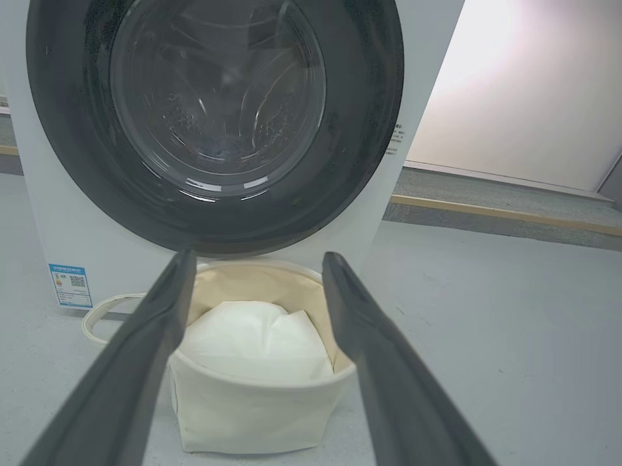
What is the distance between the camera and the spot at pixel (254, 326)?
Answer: Approx. 56.0 centimeters
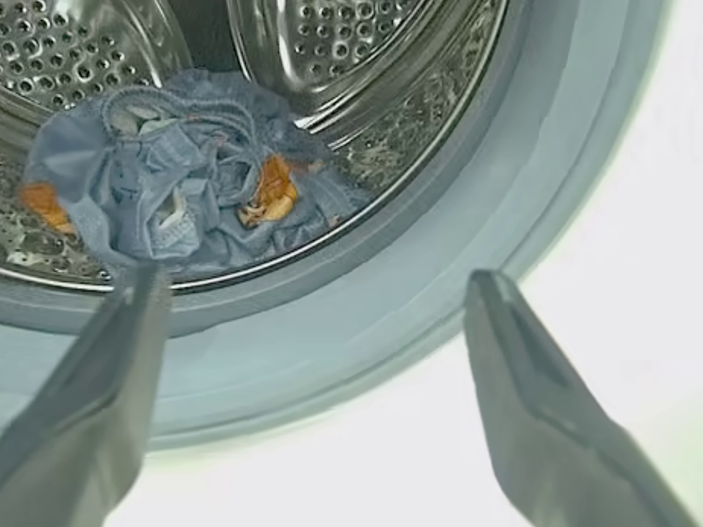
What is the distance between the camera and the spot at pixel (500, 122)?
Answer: Approx. 25.1 centimeters
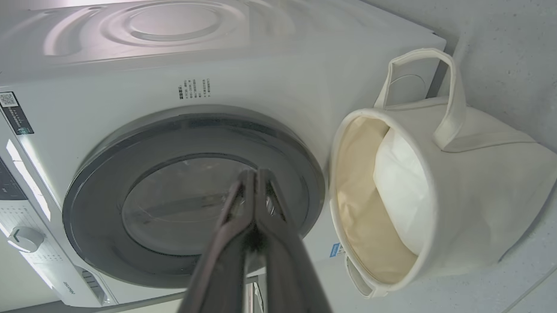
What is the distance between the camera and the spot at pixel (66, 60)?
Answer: Approx. 39.9 centimeters
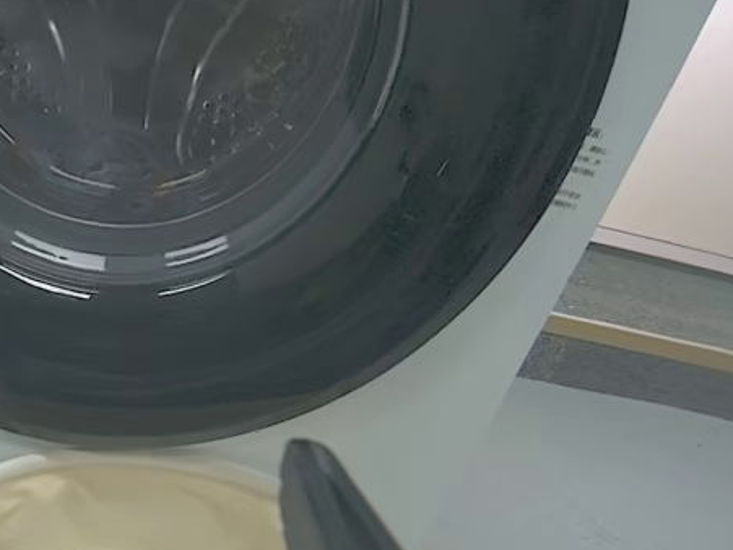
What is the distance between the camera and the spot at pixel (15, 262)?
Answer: Approx. 44.7 centimeters
